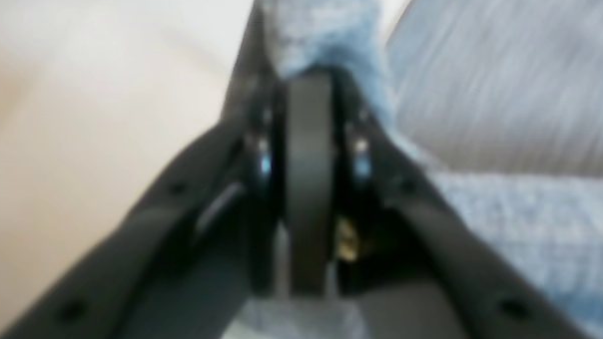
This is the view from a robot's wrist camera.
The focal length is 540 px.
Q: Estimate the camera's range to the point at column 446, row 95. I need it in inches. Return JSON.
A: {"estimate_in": 9.1}
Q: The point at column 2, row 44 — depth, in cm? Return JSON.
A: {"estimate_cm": 28.1}
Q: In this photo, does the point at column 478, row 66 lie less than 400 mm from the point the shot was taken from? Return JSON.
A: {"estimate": true}
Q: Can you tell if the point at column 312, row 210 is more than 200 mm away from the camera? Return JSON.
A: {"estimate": false}
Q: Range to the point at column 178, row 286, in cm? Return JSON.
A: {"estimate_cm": 7.7}
